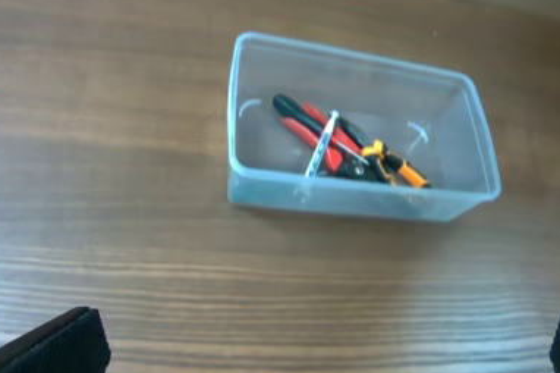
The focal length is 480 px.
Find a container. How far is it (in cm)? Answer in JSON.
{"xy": [412, 103], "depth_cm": 65.8}
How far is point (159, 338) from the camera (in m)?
0.445
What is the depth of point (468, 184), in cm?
60.5
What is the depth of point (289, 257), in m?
0.526
